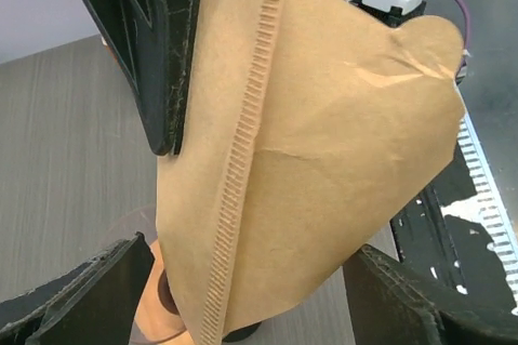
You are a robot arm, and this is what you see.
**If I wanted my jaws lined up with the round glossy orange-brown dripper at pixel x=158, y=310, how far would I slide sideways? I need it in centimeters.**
8.7cm to the left

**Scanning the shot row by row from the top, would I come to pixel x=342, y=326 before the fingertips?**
no

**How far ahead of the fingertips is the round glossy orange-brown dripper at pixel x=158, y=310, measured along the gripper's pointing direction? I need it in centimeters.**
9.5cm

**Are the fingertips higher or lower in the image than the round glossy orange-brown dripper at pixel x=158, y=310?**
higher

